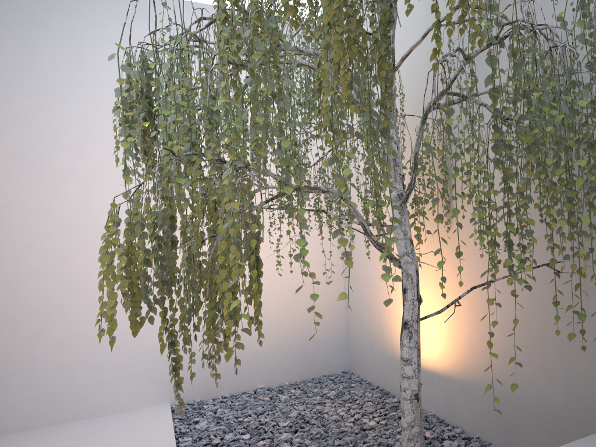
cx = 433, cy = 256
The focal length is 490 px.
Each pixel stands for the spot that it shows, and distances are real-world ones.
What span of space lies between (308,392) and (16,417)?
195 centimetres

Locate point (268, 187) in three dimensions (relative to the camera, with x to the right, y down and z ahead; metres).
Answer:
(-0.68, -0.28, 1.96)

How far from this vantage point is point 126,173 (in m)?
1.32

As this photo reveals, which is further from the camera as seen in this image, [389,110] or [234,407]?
[234,407]

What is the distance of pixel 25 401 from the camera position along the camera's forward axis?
11.2 ft

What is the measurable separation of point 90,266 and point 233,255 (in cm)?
303

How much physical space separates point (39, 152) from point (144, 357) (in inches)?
65.1

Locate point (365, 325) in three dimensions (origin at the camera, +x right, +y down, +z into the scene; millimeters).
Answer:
(-590, 583, 4168)

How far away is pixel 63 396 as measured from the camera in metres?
3.51

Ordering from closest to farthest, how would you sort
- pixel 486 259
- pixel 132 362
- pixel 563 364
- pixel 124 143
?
pixel 124 143 < pixel 563 364 < pixel 486 259 < pixel 132 362

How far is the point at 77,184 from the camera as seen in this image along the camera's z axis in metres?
3.57

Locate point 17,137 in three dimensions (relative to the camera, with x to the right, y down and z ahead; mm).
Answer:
(-2921, -827, 3401)

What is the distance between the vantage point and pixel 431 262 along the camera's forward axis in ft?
10.3

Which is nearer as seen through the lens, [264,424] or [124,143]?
[124,143]

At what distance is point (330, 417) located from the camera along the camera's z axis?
3283mm

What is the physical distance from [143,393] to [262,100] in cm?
257

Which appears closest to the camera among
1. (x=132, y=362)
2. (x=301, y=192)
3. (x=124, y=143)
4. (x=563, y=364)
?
(x=124, y=143)

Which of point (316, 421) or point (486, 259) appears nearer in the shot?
point (486, 259)

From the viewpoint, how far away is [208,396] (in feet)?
13.1

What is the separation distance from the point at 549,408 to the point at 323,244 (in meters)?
2.84

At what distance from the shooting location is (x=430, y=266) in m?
3.14

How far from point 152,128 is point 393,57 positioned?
1048mm

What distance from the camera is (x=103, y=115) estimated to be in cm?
365
